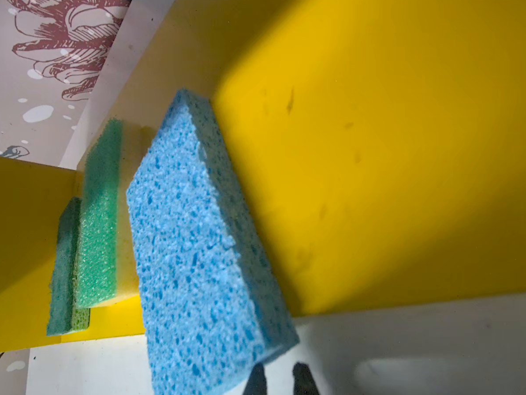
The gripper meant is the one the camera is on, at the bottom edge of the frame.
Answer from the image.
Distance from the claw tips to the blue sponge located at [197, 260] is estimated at 4.9 centimetres.
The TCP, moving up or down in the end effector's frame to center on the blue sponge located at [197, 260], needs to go 2.1 centimetres up.
